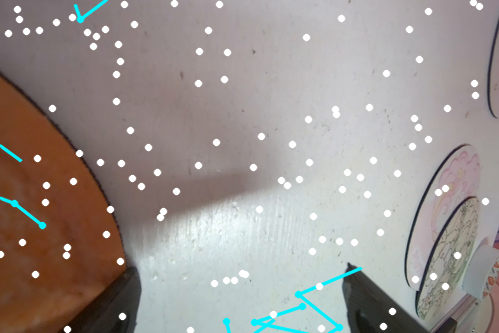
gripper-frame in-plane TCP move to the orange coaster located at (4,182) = Left 0.071 m, up 0.051 m
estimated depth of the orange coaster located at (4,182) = 0.067 m
